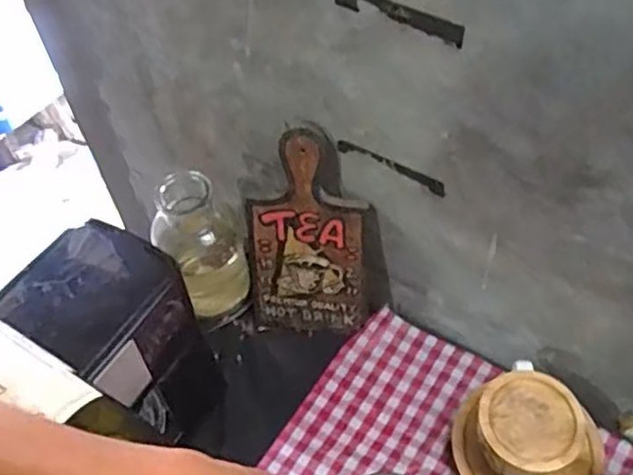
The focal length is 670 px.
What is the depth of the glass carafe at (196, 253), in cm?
83.3
